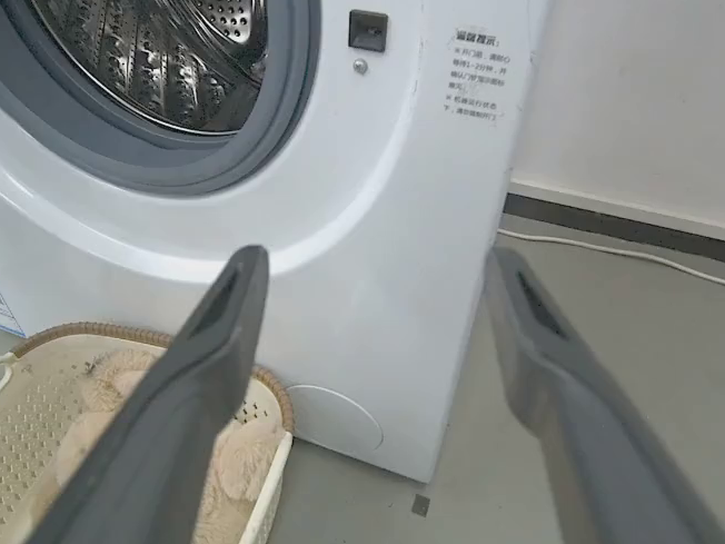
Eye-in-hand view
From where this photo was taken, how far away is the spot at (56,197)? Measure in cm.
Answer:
51.1 cm.
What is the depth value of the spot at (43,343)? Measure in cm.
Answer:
54.6 cm.
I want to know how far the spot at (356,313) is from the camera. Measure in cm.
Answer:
43.9 cm.
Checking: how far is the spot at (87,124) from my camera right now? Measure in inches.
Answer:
18.9 in.
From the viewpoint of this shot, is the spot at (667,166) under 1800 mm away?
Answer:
Yes.
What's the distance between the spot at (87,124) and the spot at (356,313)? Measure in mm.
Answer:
299 mm.
